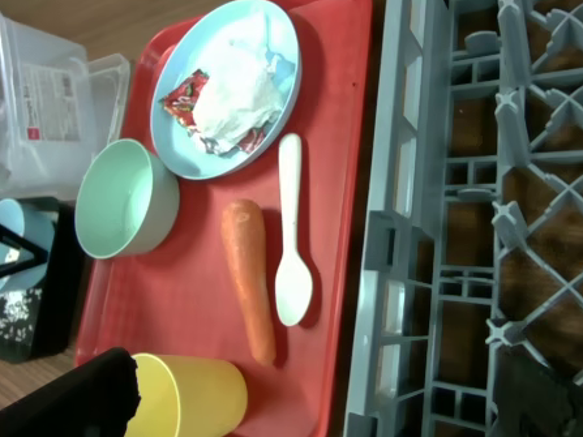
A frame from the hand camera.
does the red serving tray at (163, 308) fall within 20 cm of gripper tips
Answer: no
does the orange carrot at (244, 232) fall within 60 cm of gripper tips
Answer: yes
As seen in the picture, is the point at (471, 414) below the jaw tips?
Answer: yes
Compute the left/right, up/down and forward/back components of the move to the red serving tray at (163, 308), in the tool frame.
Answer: left 14.5 cm; down 17.8 cm; forward 25.6 cm
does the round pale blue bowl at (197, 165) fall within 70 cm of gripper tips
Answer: yes
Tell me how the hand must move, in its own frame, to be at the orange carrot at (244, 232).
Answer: left 5.6 cm; down 8.0 cm; forward 22.4 cm
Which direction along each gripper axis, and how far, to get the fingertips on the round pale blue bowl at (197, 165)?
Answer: left 11.7 cm; down 5.8 cm; forward 32.7 cm
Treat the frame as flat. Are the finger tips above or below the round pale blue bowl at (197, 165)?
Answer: below
